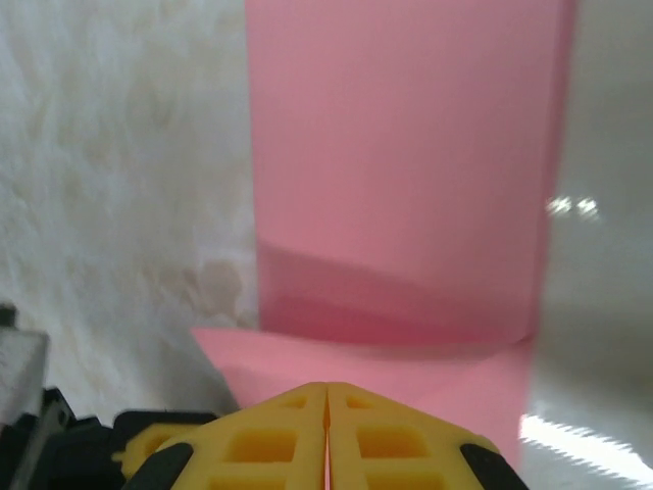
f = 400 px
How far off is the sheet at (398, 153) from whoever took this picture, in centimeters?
About 11.2 cm from the camera.
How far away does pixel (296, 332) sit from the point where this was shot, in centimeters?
The depth is 14.5 cm.
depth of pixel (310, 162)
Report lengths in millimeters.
Roughly 130 mm from the viewpoint.
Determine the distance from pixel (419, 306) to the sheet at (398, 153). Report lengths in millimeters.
The distance is about 44 mm.
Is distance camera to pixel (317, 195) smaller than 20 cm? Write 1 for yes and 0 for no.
1
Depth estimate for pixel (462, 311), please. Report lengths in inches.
Somewhere near 4.2 in.
